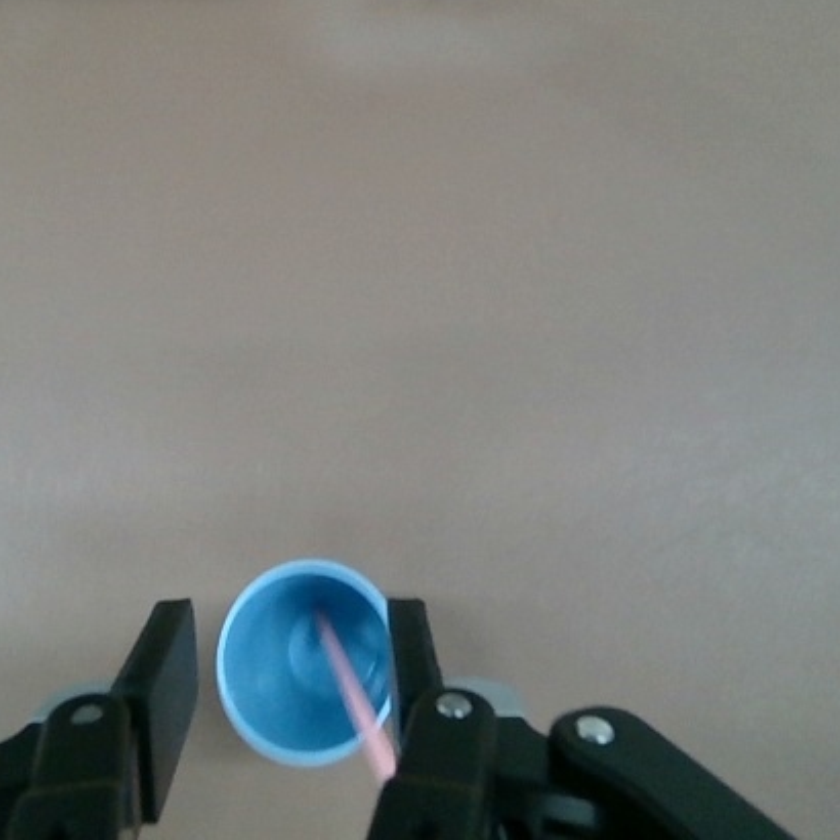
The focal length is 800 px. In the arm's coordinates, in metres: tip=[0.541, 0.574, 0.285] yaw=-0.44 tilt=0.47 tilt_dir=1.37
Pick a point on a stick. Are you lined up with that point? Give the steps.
Stick: pixel (349, 685)
Spot straight below the gripper: (382, 634)
Error right in the picture ≈ -0.013 m
Error up in the picture ≈ -0.023 m
Picture right, in the arm's axes = (cos(yaw), sin(yaw)) = (cos(-0.44), sin(-0.44)) = (0.905, -0.426)
Picture up, in the arm's axes = (-sin(yaw), cos(yaw)) = (0.426, 0.905)
Move = error right × picture right + error up × picture up = -0.013 × (0.905, -0.426) + (-0.023) × (0.426, 0.905) = (-0.022, -0.015) m
New position = tip + move = (0.541, 0.574) + (-0.022, -0.015) = (0.519, 0.559) m
Length of the move = √((-0.022)² + (-0.015)²) = 0.027 m
Lined up (within 0.02 m)? 0.027 ≥ 0.02, so no
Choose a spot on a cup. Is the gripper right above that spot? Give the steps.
Cup: pixel (273, 677)
Spot straight below the gripper: (382, 634)
Error right in the picture ≈ -0.051 m
Error up in the picture ≈ -0.018 m
Picture right, in the arm's axes = (cos(yaw), sin(yaw)) = (cos(-0.44), sin(-0.44)) = (0.905, -0.426)
Picture up, in the arm's axes = (-sin(yaw), cos(yaw)) = (0.426, 0.905)
Move = error right × picture right + error up × picture up = -0.051 × (0.905, -0.426) + (-0.018) × (0.426, 0.905) = (-0.054, 0.005) m
New position = tip + move = (0.541, 0.574) + (-0.054, 0.005) = (0.487, 0.579) m
Length of the move = √((-0.054)² + 0.005²) = 0.054 m
Lined up (within 0.02 m)? 0.054 ≥ 0.02, so no
